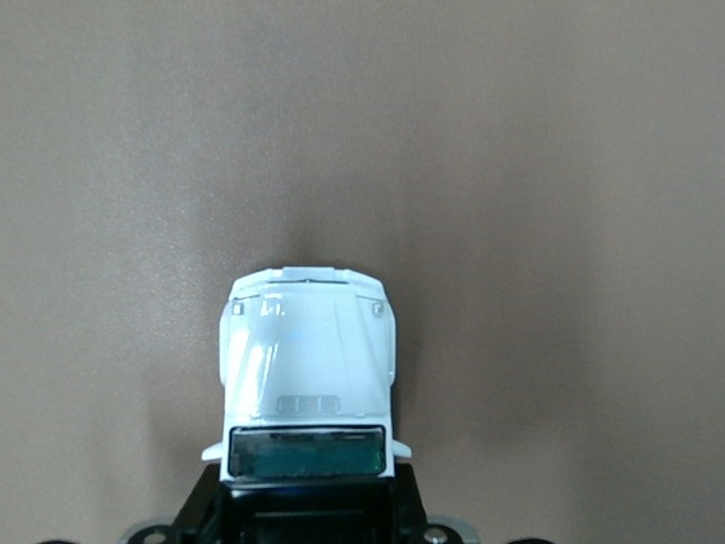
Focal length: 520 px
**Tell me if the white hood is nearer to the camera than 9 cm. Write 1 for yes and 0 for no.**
0

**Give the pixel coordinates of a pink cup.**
This image doesn't seem to have a pink cup in it.

